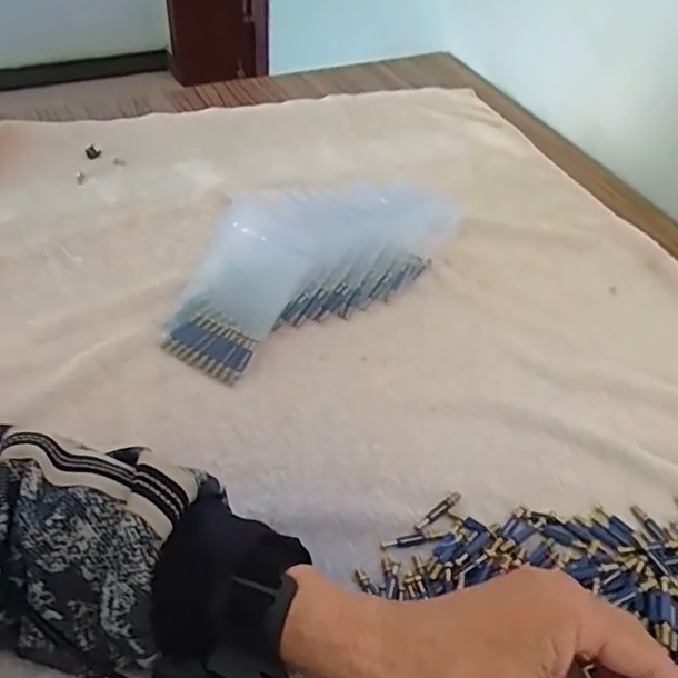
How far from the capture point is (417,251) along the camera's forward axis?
0.555m

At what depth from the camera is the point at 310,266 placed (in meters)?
0.499

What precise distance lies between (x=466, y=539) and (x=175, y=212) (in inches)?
15.72

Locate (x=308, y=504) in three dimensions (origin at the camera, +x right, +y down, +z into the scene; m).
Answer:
(-0.019, 0.104, 0.395)

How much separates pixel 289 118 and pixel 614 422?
1.815 ft

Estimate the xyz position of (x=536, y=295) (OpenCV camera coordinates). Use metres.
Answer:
(0.174, -0.039, 0.550)

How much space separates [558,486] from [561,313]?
17.1 cm

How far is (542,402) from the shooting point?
18.37 inches

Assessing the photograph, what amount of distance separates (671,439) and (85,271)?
0.486m

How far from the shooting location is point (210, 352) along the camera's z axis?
0.470m

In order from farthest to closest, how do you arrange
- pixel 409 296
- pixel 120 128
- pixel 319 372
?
pixel 120 128 > pixel 409 296 > pixel 319 372

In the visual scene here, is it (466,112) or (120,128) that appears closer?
(120,128)

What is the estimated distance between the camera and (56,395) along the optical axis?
1.438ft

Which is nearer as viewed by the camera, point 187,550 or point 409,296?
point 187,550

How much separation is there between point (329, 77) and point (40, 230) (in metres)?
0.459

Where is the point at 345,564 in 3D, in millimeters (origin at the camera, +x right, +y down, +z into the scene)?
(4, 133, 369)

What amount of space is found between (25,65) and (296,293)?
6.844 feet

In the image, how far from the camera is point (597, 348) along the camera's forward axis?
0.514m

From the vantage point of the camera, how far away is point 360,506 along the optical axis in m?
0.397

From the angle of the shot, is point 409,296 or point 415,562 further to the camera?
point 409,296

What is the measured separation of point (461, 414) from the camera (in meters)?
0.459

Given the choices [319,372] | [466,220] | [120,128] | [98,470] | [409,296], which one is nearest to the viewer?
[98,470]

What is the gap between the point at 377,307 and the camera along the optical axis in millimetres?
530
